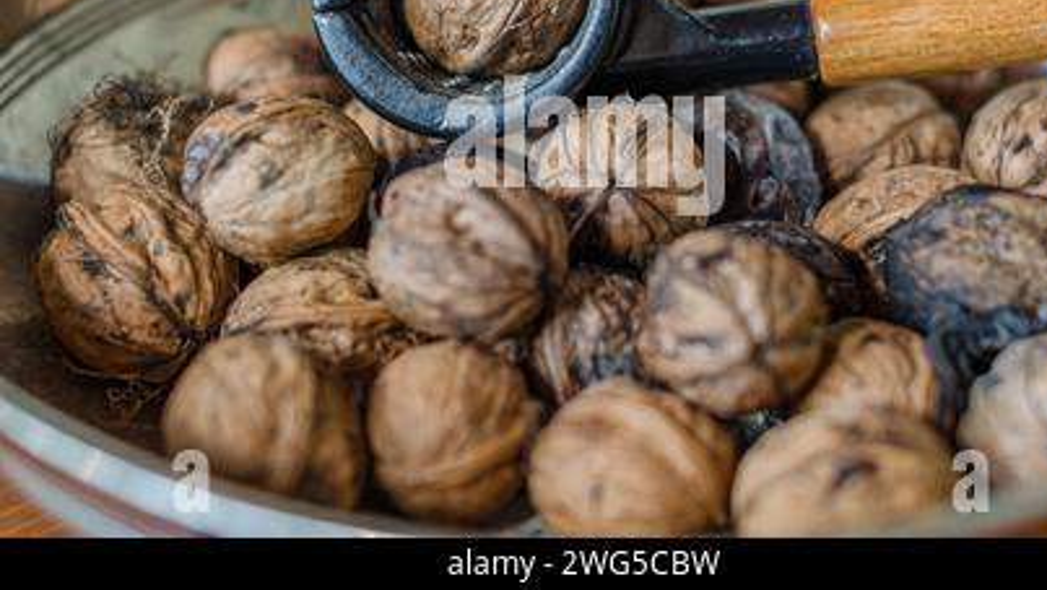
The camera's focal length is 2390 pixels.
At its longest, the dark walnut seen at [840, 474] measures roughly 38 mm.
